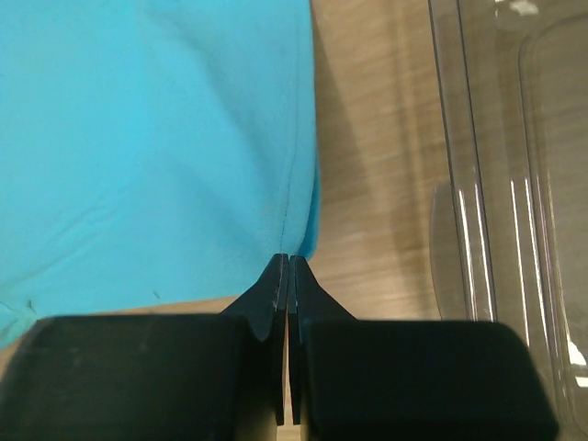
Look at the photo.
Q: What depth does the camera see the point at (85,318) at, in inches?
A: 1.4 in
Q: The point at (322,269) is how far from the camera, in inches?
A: 11.8 in
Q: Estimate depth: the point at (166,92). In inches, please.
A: 11.7 in
